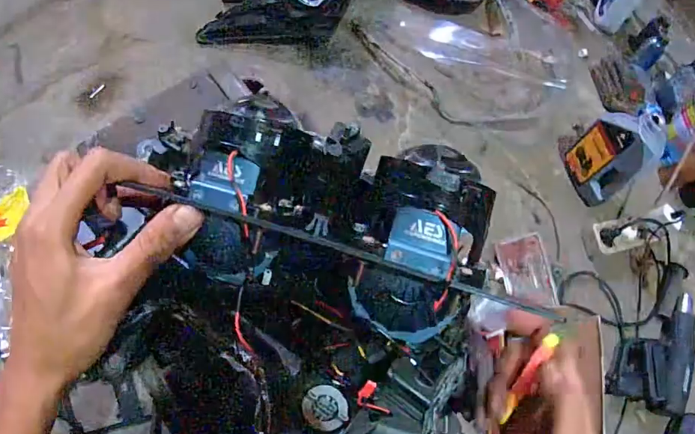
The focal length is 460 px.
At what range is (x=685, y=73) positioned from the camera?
0.83 metres

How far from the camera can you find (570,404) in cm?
23.5

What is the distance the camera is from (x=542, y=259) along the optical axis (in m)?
0.69

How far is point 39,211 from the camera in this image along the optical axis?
21.0cm

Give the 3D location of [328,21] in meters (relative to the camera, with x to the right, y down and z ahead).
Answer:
(-0.031, -0.381, 0.831)

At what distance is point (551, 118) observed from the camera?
835mm

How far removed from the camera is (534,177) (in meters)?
0.77

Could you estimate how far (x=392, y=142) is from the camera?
0.79m

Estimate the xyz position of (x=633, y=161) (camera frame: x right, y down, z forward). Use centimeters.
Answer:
(45.1, -10.6, 62.3)

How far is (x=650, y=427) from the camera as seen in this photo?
0.65 metres

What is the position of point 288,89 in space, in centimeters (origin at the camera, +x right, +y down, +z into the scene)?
(-10.1, -22.9, 79.6)

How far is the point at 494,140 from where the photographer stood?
2.606 ft
